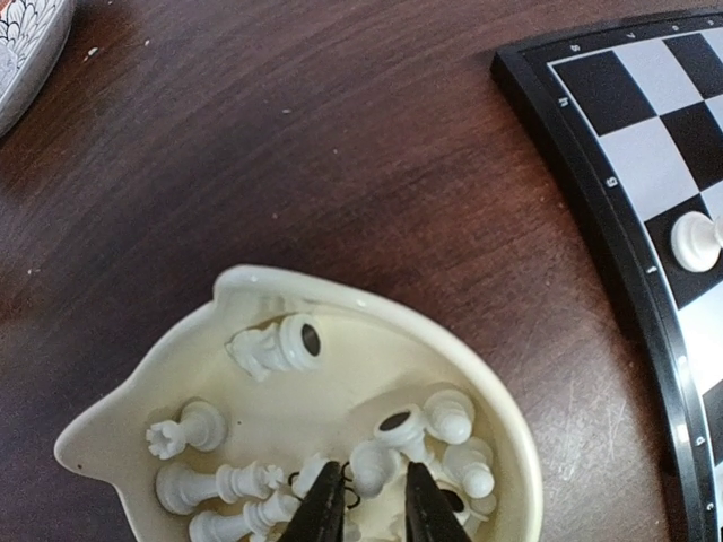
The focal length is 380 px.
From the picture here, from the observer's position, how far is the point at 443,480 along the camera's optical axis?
105mm

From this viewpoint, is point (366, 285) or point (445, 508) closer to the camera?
point (445, 508)

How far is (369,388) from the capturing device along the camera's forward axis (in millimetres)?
114

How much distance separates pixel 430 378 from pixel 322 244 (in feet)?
0.192

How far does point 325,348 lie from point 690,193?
137 mm

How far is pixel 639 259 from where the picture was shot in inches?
3.93

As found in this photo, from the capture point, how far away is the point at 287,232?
0.133m

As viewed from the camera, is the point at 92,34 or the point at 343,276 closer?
the point at 343,276

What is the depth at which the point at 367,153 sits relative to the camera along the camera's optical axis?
13.2 cm

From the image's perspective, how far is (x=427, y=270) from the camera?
0.411 ft

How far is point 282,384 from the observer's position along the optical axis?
0.382ft

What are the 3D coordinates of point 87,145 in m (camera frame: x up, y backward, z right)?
(0.073, -0.155, -0.153)

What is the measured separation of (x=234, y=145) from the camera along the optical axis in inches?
5.54

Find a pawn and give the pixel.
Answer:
(695, 239)

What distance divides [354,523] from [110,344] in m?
0.126

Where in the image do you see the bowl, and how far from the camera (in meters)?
(373, 311), 0.088 meters

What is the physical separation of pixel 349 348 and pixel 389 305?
33 millimetres

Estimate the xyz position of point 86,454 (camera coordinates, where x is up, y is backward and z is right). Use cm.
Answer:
(-4.8, -7.7, -7.9)
